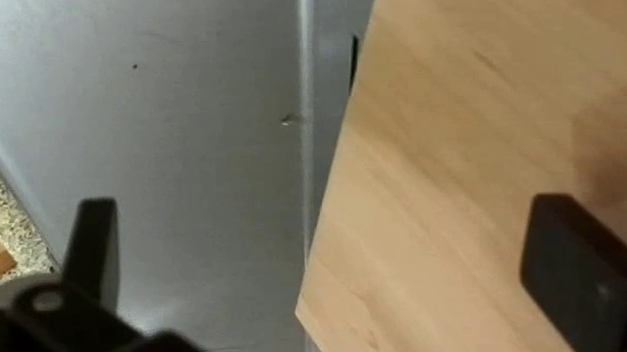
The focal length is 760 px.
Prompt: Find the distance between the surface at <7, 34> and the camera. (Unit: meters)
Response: about 0.282 meters

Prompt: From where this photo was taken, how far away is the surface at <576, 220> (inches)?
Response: about 6.1 inches

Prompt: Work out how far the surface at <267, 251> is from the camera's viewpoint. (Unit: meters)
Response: about 0.526 meters

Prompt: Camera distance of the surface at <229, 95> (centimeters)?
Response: about 36.0 centimeters

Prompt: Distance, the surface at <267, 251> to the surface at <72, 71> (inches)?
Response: about 9.7 inches

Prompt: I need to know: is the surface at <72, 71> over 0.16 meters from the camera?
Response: yes

